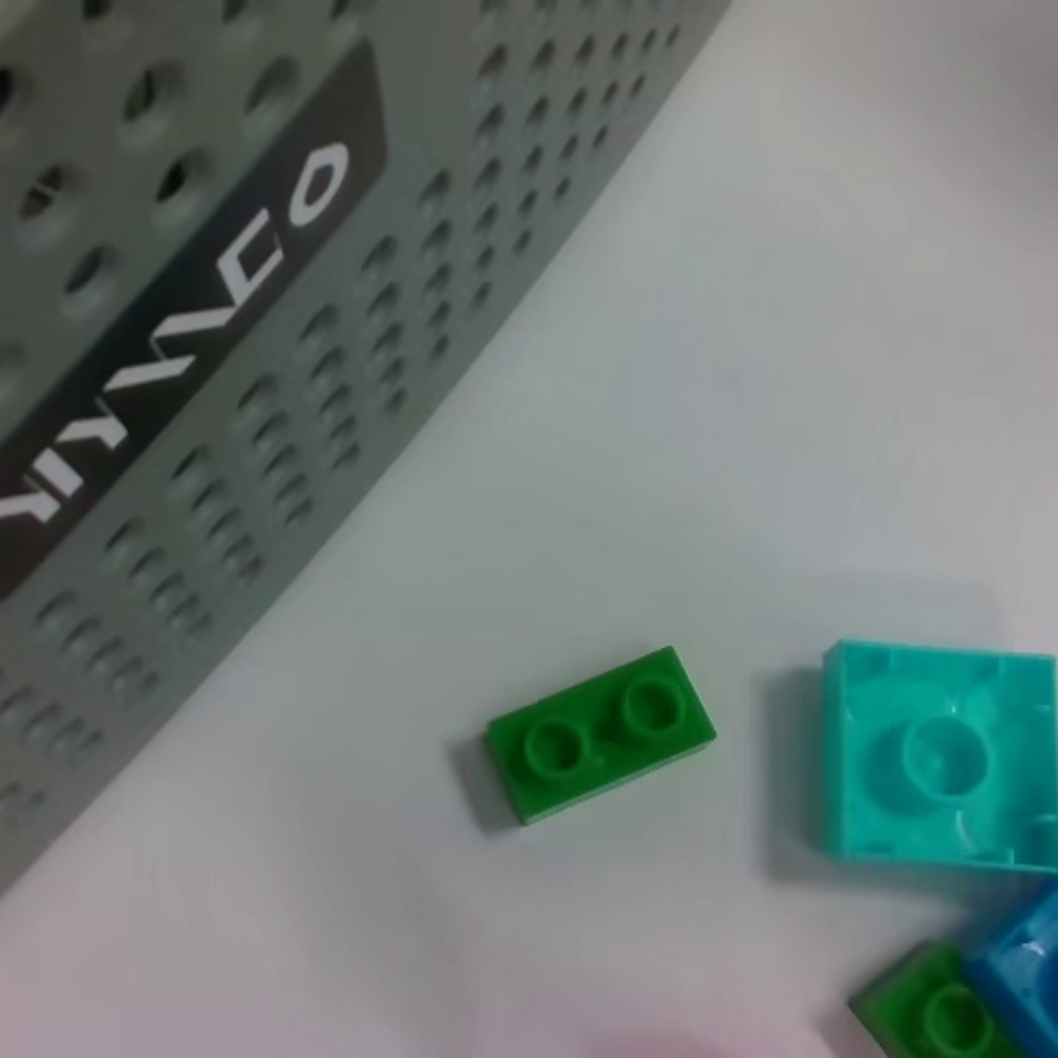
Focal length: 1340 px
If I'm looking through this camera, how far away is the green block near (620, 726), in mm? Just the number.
200
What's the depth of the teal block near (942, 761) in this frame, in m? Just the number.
0.199
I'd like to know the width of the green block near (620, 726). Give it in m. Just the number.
0.015
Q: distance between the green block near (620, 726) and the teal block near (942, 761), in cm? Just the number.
4.7
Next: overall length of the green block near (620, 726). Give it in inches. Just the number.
1.2
